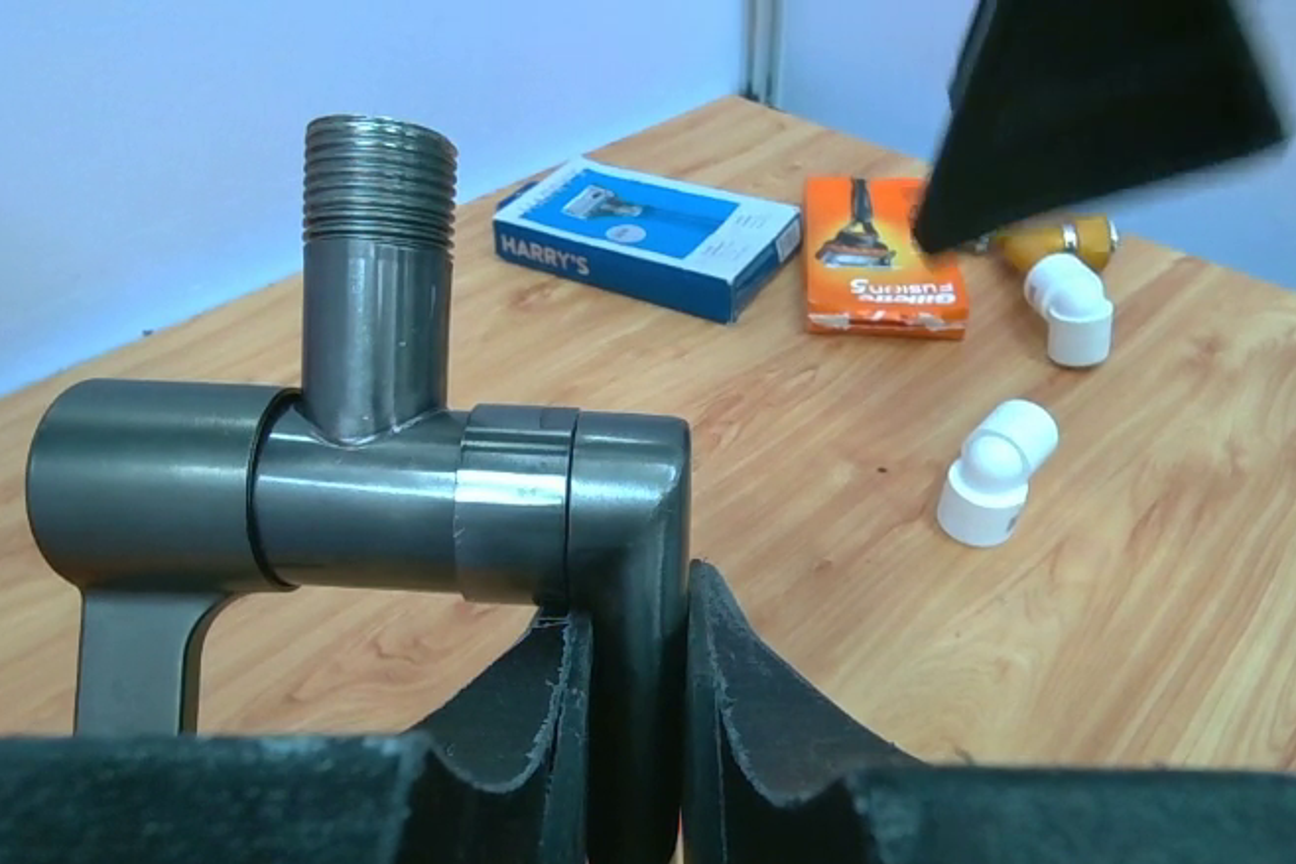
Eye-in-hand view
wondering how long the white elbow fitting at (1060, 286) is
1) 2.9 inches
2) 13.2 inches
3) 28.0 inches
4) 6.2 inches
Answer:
1)
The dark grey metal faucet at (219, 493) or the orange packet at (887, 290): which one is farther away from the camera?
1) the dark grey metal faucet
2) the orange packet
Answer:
2)
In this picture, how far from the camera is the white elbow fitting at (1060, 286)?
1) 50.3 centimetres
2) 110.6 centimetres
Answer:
1)
